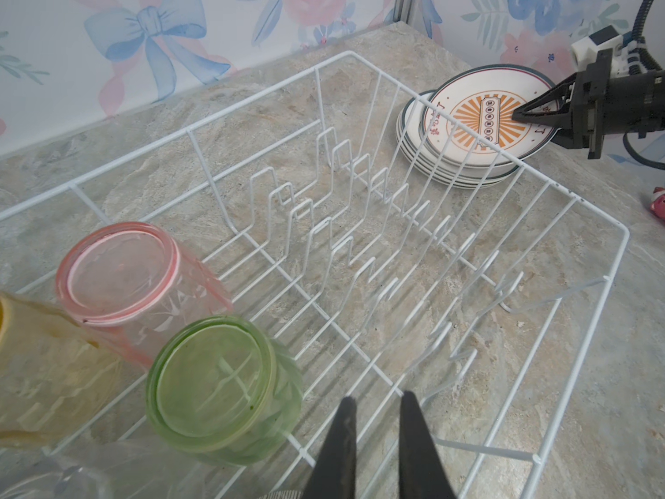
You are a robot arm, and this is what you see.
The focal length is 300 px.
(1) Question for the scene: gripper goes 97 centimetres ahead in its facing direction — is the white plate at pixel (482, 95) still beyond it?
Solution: No.
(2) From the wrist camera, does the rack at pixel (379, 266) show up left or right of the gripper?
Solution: right
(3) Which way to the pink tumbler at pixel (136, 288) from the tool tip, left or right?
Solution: left
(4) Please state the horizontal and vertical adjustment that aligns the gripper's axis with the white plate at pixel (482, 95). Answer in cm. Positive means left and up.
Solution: (-16.7, 7.1)
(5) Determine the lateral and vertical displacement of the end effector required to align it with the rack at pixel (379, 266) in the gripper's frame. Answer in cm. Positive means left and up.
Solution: (-1.3, -8.6)
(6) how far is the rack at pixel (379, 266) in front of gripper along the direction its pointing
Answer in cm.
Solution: 22.6
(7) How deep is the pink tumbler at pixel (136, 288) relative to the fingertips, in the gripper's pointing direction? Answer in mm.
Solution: 86
